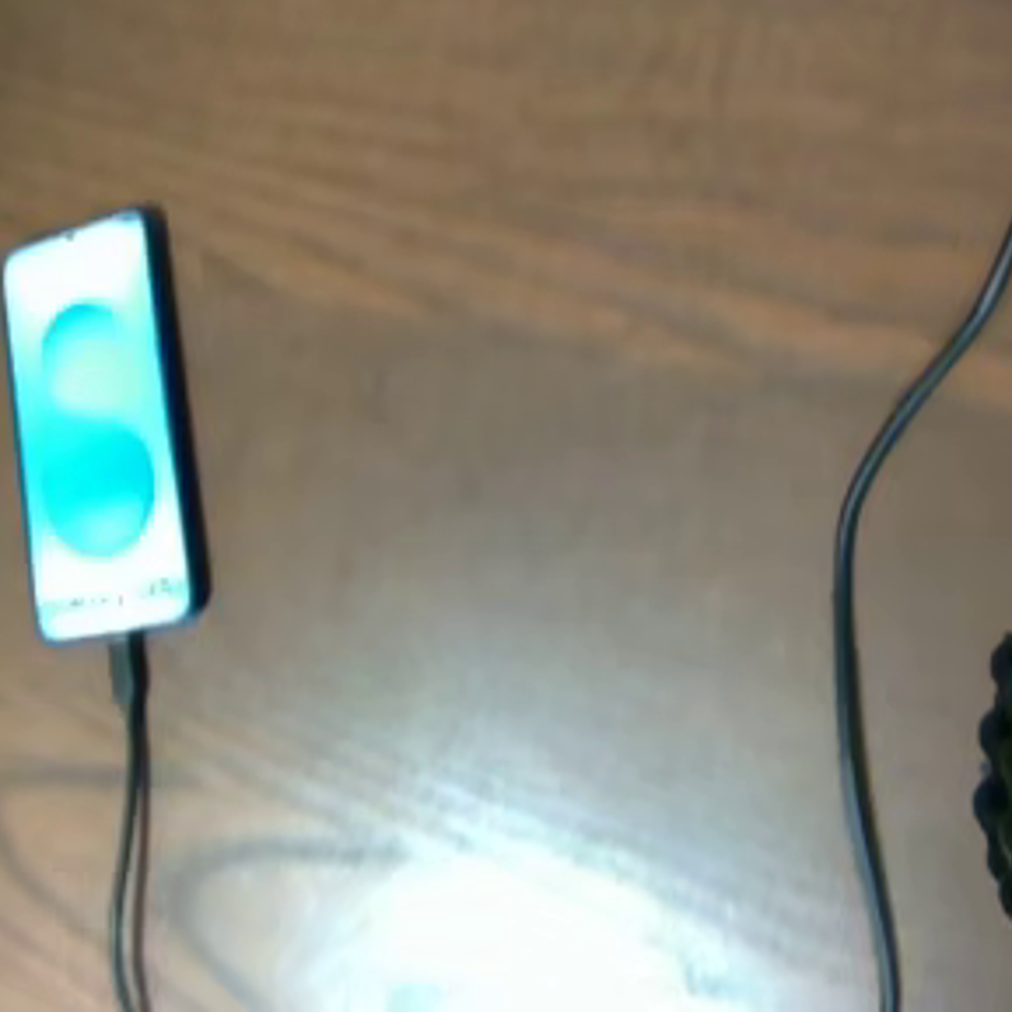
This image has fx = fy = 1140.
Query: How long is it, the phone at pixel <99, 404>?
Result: around 159 millimetres
